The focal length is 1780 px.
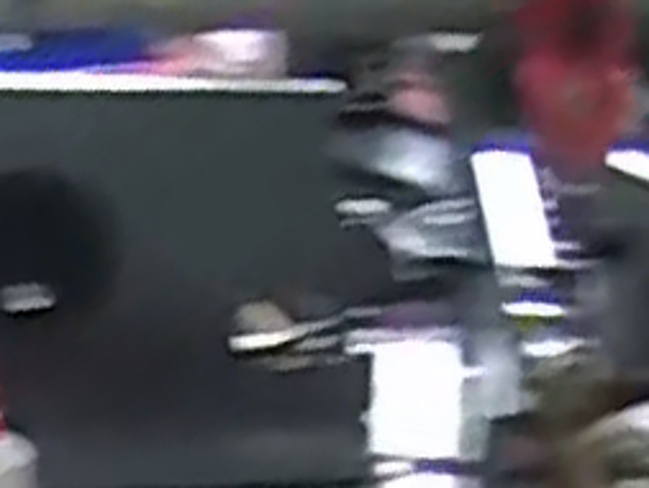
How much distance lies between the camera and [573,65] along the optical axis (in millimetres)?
731

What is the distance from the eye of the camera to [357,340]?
44.59 inches

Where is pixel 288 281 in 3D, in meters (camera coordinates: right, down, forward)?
(-0.022, 0.023, 1.123)

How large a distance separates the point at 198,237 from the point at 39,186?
0.332 feet

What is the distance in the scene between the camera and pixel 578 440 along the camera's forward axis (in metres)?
1.047

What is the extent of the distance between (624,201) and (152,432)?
33.3 cm

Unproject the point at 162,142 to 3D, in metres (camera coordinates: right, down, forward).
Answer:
(-0.098, -0.062, 1.098)

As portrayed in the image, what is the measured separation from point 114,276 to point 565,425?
0.967 ft

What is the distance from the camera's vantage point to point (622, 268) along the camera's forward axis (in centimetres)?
114.6

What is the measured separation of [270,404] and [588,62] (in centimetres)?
48.1

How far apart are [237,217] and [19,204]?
0.132 m

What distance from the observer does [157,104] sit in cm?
108.9

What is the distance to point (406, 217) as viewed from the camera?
143.3cm

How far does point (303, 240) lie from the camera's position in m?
1.111

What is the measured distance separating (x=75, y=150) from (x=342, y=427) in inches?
9.56

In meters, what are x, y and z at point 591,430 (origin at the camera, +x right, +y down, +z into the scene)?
(0.156, 0.109, 1.037)

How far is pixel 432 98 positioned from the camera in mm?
1780

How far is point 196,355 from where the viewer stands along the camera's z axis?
44.72 inches
